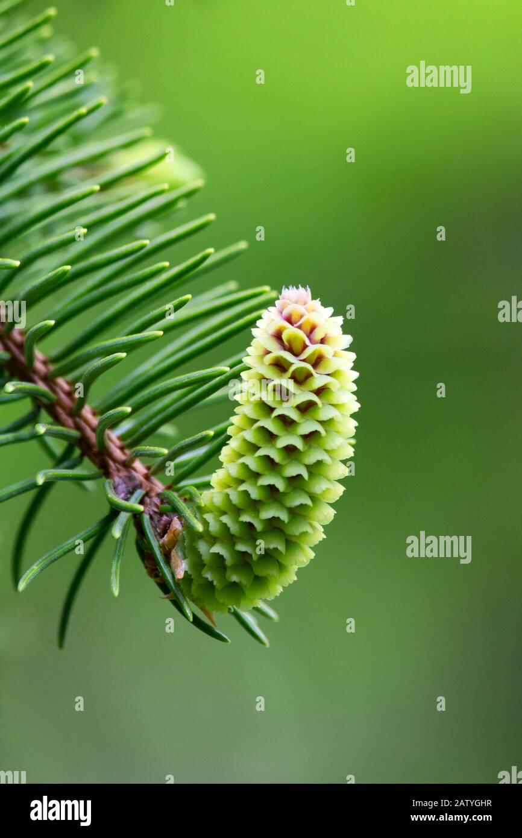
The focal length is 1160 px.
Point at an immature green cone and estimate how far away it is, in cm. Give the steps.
Location: (276, 457)
Opposite edges: (226, 608), (319, 302)
Size in pixels = sqrt((319 - 226)^2 + (608 - 302)^2) = 320 px
Real size: about 4.0 cm
Distance from the camera = focal length * real size / size in pixels = 1160 * 4.0 / 320 = 14.5 cm
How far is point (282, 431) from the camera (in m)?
0.142
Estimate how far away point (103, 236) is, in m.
0.178
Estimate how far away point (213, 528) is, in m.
0.148
